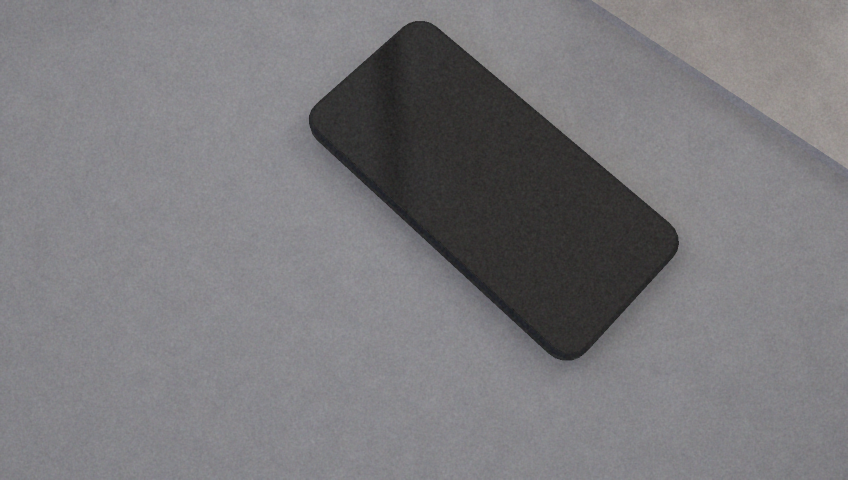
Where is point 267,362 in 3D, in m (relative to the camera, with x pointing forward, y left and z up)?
(0.332, 0.063, -0.049)

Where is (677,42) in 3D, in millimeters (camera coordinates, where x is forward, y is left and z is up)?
(373, -114, 88)

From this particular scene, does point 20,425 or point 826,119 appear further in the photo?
point 826,119

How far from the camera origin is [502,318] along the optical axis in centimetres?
33.9

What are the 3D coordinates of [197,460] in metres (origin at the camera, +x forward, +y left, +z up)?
(0.320, 0.087, -0.085)

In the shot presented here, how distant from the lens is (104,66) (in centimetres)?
37.4

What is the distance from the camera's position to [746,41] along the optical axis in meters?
0.373

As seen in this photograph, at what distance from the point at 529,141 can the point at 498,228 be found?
0.137ft

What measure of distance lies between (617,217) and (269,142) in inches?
5.99

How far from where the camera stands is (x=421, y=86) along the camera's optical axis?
362 mm

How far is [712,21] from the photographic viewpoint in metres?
0.376

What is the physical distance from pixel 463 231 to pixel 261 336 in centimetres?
9.2

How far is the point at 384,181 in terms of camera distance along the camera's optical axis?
1.143 feet

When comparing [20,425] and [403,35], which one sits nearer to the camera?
[20,425]

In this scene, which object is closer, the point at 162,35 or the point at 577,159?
the point at 577,159

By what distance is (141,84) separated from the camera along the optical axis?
14.60 inches

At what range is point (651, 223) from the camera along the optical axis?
1.127ft

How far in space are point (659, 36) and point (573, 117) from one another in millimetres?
55

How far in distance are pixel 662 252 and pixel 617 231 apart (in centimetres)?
2.0

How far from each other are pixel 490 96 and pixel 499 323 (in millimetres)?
99

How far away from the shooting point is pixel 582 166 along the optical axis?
35.1cm
